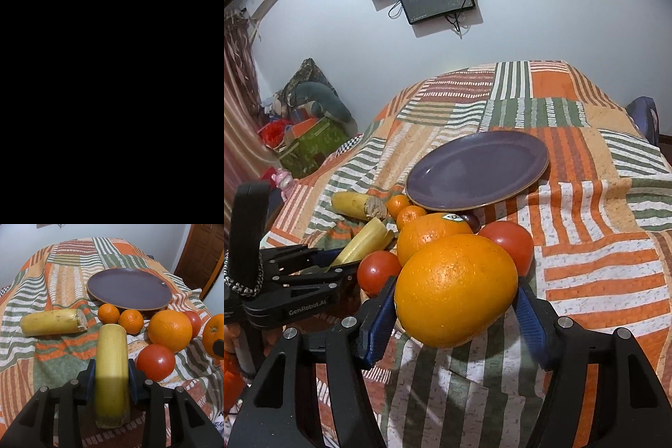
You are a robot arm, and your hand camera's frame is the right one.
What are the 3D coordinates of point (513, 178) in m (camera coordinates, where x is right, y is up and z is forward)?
(0.076, 0.054, 0.239)

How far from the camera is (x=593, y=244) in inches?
6.25

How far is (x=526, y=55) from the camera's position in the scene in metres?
0.90

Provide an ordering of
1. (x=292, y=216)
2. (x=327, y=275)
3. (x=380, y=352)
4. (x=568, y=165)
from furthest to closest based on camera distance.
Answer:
(x=292, y=216) → (x=568, y=165) → (x=327, y=275) → (x=380, y=352)

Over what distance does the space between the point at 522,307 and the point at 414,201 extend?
182mm

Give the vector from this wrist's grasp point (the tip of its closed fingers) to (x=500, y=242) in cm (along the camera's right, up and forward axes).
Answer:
(3.1, 2.6, 1.7)

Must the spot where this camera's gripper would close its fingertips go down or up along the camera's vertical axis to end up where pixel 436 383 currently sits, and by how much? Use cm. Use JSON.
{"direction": "down", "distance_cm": 5.8}

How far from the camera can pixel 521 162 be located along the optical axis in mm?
256

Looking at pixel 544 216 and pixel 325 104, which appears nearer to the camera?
pixel 544 216

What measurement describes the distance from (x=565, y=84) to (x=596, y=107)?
117mm

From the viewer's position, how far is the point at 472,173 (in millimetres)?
279

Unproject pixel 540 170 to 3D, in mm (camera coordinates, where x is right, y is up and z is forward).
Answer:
(100, 58, 212)

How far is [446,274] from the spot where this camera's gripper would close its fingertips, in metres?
0.04

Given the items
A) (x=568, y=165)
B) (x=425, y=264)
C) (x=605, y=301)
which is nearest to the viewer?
(x=425, y=264)

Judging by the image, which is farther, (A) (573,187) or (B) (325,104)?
(B) (325,104)

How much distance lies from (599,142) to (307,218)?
52.9 centimetres

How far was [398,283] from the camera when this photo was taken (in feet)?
0.32

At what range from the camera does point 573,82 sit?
0.40 metres

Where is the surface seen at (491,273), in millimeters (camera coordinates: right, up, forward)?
(19, -22, 91)

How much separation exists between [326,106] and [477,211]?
162.1cm

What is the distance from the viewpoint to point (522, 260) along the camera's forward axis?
0.14 meters

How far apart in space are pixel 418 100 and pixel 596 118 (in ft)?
1.40

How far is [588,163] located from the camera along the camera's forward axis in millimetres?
224

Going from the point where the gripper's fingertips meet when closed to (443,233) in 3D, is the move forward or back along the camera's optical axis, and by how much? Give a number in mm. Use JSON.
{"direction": "forward", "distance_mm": 30}

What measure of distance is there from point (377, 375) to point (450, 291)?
10.1 centimetres

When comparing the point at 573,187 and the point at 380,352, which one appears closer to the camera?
the point at 380,352

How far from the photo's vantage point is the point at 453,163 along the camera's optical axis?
1.000 ft
